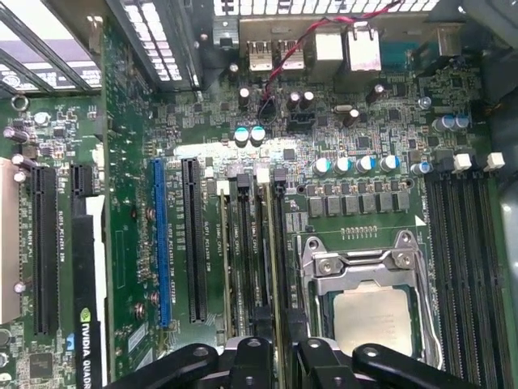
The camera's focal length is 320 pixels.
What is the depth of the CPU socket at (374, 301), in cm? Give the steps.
Physical size ≈ 7.3 cm
Edge pixels: (305, 306), (430, 297)
Size in pixels = √((430 − 305)² + (306 − 297)²) = 125 px
Distance = focal length × physical size ÷ size in pixels = 320 × 7.3 ÷ 125 = 18.7 cm
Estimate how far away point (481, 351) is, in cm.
18.5
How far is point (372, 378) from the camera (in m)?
0.091
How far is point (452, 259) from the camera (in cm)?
19.0
